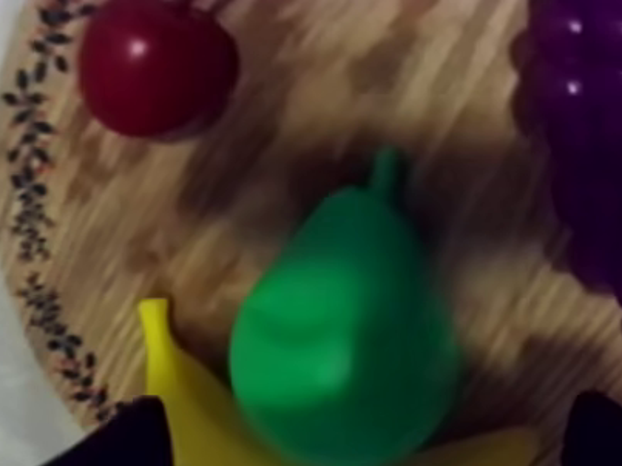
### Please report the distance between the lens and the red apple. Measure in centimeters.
Maybe 16.1 centimetres.

